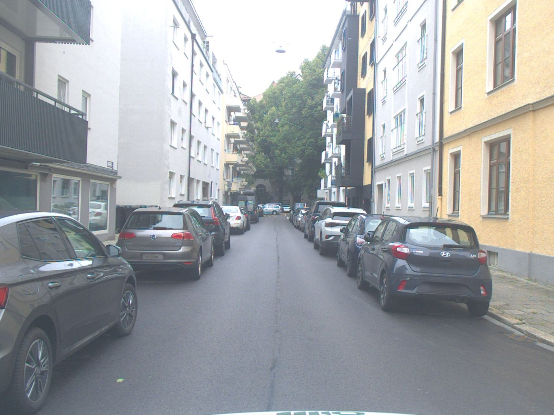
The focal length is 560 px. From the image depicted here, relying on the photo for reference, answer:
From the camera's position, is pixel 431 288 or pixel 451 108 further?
pixel 451 108

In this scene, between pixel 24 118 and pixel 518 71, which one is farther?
pixel 518 71

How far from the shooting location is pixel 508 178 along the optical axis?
47.0ft

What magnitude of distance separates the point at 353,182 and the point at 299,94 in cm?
3132

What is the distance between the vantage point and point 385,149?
97.4ft

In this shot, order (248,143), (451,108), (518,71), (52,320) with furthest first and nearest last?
(248,143) > (451,108) > (518,71) > (52,320)

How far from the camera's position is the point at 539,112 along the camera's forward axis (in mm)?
12556

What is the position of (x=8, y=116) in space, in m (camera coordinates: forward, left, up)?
(9.47, 4.50, 1.46)

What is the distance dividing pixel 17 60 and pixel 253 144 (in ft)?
212

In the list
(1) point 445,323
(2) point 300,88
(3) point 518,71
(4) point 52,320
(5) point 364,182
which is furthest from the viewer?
(2) point 300,88

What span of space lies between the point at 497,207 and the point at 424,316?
25.5 ft

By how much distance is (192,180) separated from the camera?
1597 inches

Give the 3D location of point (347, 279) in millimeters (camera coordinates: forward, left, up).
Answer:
(12648, -1597, -1552)

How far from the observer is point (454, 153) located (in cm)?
1882

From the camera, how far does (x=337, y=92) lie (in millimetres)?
48881

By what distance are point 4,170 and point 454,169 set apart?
1365cm

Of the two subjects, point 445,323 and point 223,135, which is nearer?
point 445,323

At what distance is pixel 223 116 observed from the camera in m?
56.4

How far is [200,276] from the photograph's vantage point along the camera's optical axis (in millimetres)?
11783

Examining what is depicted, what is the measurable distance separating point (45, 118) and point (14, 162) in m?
2.59

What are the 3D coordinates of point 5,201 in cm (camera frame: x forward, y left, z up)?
(1292, 619, 13)

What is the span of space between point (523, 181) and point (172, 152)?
22.8 meters

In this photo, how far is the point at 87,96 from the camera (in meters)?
18.2
